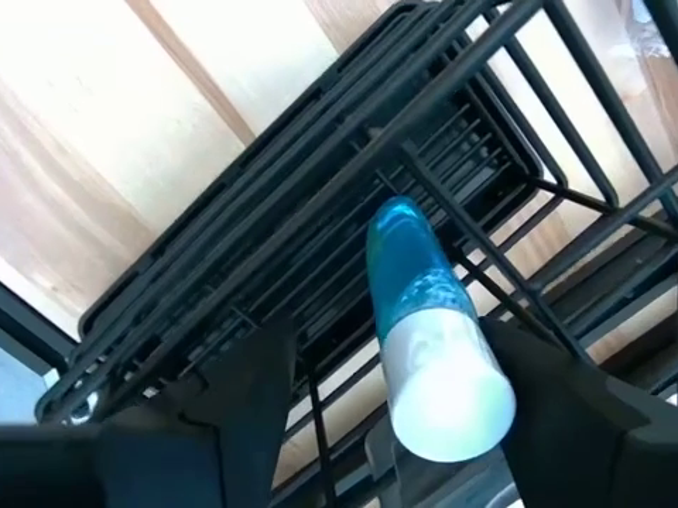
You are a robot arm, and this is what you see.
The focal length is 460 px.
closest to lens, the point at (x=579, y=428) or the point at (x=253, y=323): the point at (x=579, y=428)
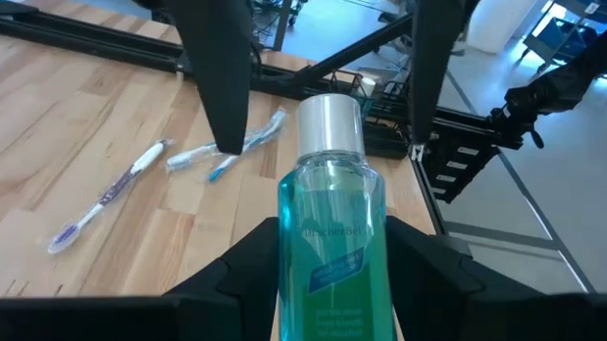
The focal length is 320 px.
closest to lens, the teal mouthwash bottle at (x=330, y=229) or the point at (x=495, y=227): the teal mouthwash bottle at (x=330, y=229)
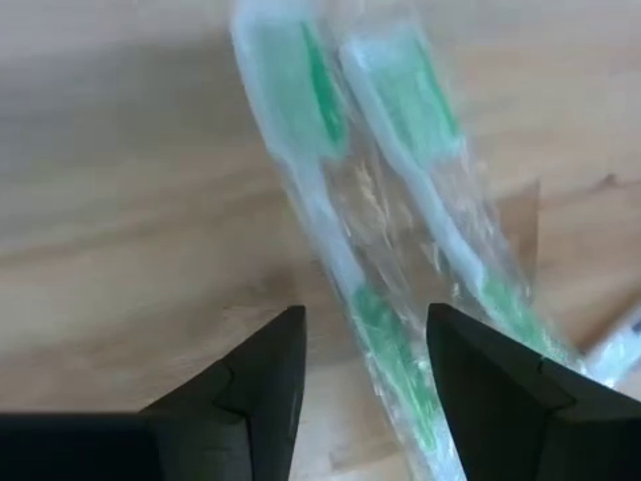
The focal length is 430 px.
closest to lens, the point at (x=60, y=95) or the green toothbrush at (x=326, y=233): the point at (x=60, y=95)
